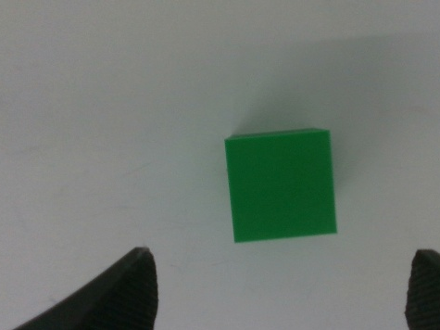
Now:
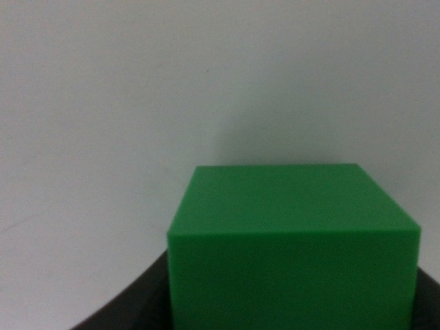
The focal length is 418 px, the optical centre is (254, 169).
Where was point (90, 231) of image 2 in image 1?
[171, 180]
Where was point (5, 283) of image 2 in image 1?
[118, 213]
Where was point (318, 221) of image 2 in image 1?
[298, 145]
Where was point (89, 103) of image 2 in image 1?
[174, 105]
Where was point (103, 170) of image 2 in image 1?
[180, 143]
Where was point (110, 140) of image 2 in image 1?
[185, 126]
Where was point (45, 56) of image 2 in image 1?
[152, 79]
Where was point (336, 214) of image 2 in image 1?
[307, 144]
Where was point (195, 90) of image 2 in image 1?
[234, 97]
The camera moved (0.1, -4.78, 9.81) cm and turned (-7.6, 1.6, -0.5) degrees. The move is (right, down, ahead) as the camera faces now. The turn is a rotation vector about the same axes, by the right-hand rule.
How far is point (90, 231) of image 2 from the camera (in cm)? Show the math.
Same point in image 1: (171, 180)
Lens distortion: small
With the camera's turn undone = (171, 180) rotated by (7.6, -1.6, 0.5) degrees = (158, 123)
Parallax in y = 123 - 231 = -108 px
Pixels from centre = 123 - 169 = -46 px
Depth = (focal length · move down - pixels from centre · move ahead) / parallax = (418 · (-4.78) - (-46) · 9.81) / (-108) = (-1998.04 - (-451.26)) / (-108) = -1546.78 / (-108) = 14.3 cm
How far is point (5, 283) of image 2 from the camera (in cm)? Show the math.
Same point in image 1: (118, 213)
Lens distortion: small
With the camera's turn undone = (118, 213) rotated by (7.6, -1.6, 0.5) degrees = (106, 156)
Parallax in y = 156 - 283 = -127 px
Pixels from centre = 156 - 169 = -13 px
Depth = (focal length · move down - pixels from centre · move ahead) / parallax = (418 · (-4.78) - (-13) · 9.81) / (-127) = (-1998.04 - (-127.53)) / (-127) = -1870.51 / (-127) = 14.7 cm
